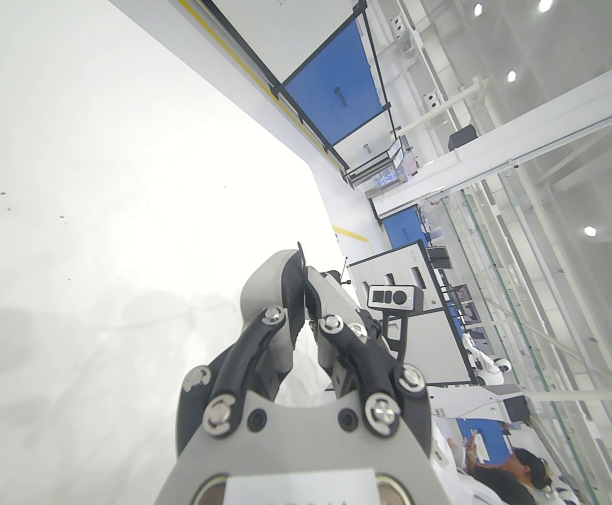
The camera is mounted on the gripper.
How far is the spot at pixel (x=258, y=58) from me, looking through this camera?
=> 175.1 cm
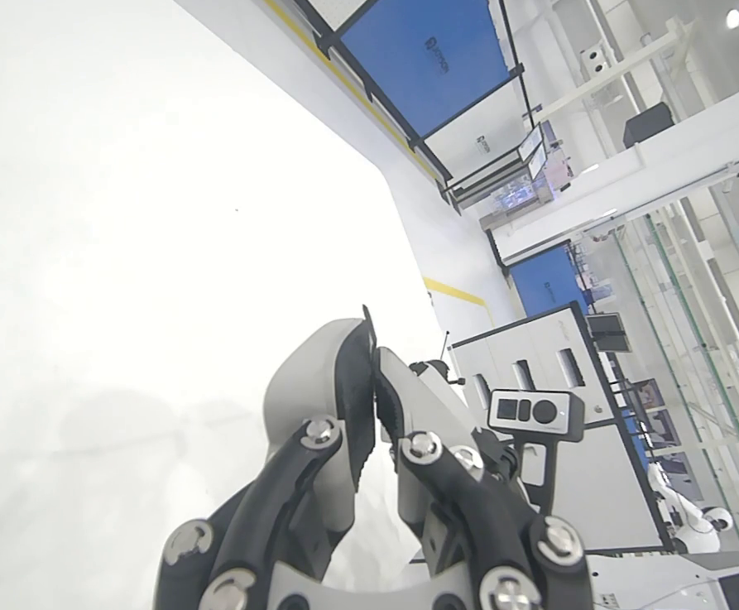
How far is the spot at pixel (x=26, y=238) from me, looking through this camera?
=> 19.9 cm
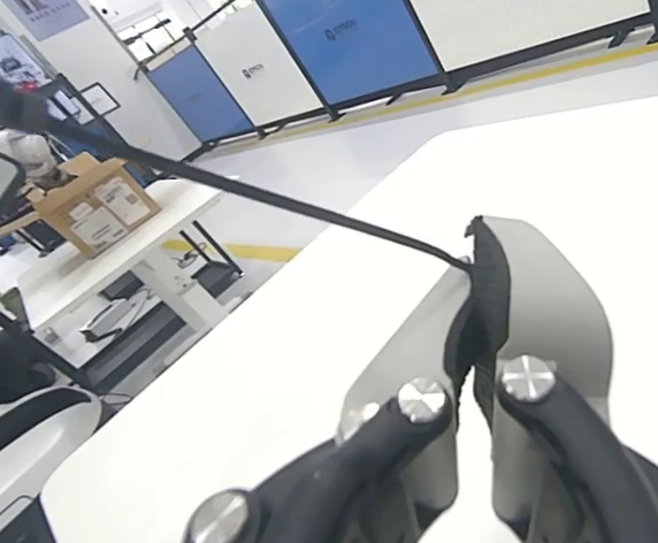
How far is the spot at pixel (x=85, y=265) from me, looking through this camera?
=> 163.1 cm
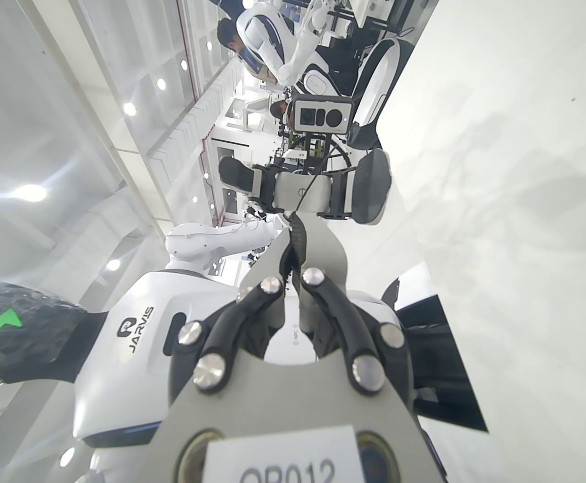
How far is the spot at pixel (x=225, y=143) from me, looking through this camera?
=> 588.9 cm
